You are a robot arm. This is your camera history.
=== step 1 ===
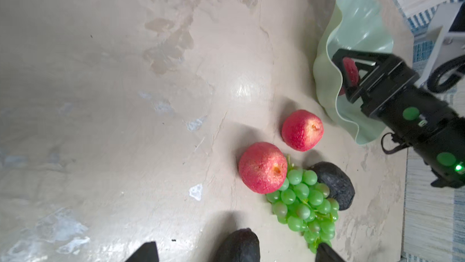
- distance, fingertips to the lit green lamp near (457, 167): 269 mm
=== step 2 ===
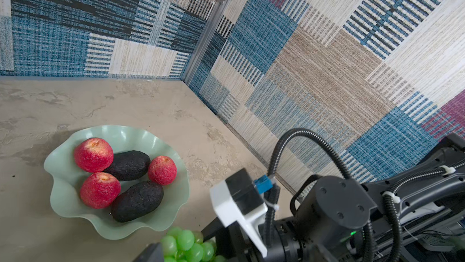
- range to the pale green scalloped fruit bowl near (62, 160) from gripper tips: 345 mm
